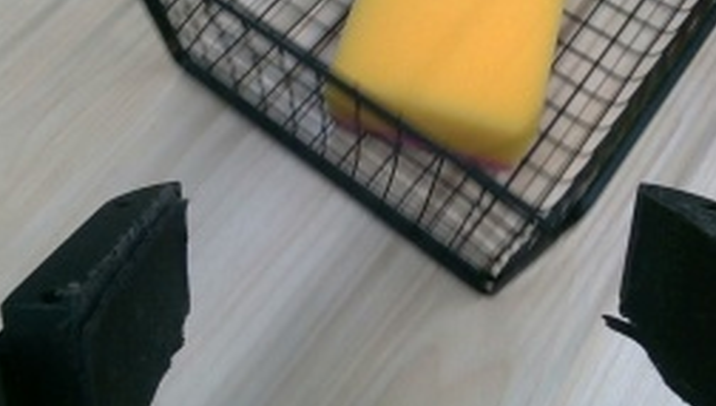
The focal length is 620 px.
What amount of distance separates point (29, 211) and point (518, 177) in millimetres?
176

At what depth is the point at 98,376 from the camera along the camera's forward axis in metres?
0.068

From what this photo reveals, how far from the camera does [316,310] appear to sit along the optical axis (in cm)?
20.8

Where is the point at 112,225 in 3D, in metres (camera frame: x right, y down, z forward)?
(-0.033, 0.003, 0.081)

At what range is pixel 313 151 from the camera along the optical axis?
0.221 metres

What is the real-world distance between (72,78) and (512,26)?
0.166 metres

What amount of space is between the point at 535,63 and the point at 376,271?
86 mm

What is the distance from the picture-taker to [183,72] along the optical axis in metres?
0.237

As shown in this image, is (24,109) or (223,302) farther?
(24,109)

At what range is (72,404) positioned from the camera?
0.067 meters

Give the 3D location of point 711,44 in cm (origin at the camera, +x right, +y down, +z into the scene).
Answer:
(13.8, -6.2, 23.9)

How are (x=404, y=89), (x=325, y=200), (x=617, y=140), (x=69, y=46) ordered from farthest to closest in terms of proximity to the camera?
(x=69, y=46), (x=325, y=200), (x=404, y=89), (x=617, y=140)

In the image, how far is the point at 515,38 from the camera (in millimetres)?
197

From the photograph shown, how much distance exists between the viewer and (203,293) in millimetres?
210

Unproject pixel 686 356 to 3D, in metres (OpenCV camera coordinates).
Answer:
(0.045, 0.021, 0.085)

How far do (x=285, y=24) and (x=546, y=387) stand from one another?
0.163 metres

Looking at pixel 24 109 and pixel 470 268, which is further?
pixel 24 109

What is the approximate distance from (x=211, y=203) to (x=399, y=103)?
0.078 metres

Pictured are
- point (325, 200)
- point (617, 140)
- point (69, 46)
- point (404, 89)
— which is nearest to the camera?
point (617, 140)

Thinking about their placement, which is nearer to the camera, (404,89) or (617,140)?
(617,140)

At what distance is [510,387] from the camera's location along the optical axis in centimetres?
20.0

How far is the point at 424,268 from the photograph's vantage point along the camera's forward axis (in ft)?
0.697

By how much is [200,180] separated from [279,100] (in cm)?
4.2
